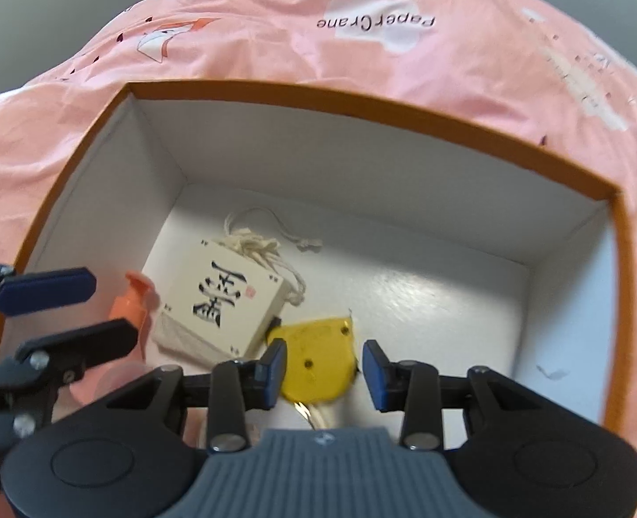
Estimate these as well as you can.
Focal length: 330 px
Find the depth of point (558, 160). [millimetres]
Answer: 120
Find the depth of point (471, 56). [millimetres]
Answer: 301
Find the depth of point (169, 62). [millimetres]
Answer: 288
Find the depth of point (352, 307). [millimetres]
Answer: 214
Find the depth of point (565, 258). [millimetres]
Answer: 162
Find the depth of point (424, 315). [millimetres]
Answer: 208
